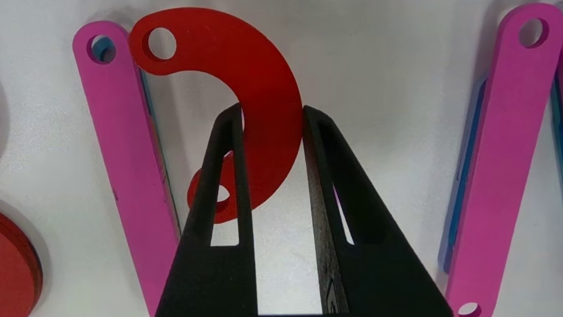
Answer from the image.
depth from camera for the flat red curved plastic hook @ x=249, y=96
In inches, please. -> Around 4.9 inches.
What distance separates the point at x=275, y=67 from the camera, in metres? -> Around 0.122 metres.
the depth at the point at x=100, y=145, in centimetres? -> Around 13.8 centimetres.
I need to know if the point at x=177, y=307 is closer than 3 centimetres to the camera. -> No.
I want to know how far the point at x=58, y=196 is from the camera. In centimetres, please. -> Around 15.7 centimetres.
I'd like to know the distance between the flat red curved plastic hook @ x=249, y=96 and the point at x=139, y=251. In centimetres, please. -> Around 7.8 centimetres.
